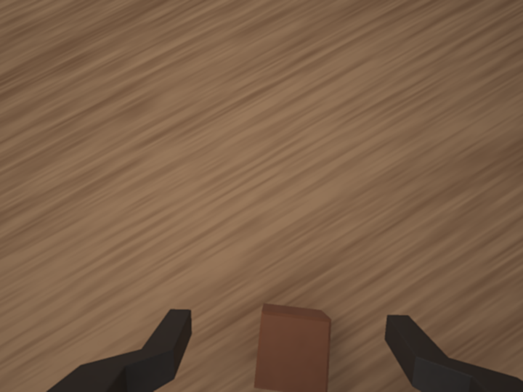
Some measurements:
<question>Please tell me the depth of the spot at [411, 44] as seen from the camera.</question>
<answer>about 206 millimetres</answer>
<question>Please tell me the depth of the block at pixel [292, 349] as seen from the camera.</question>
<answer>about 135 millimetres</answer>
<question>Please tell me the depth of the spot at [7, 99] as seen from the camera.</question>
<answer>about 208 millimetres</answer>
